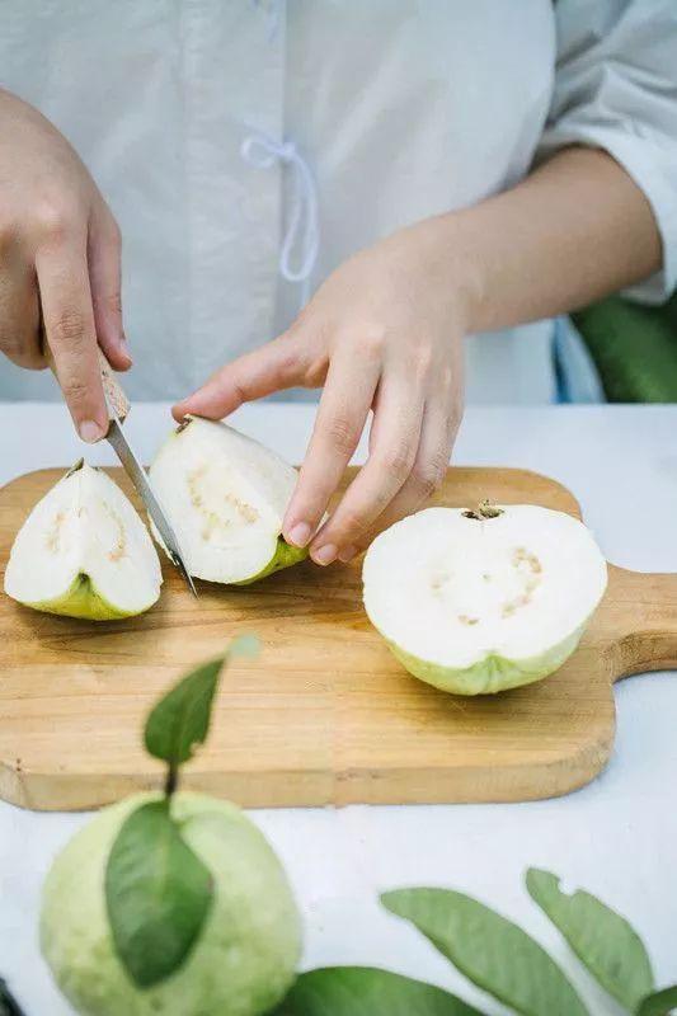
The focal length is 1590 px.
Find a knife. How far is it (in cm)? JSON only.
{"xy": [134, 462], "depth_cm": 63.6}
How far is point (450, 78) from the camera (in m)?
0.735
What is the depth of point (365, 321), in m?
0.633
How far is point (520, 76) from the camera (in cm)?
74.3
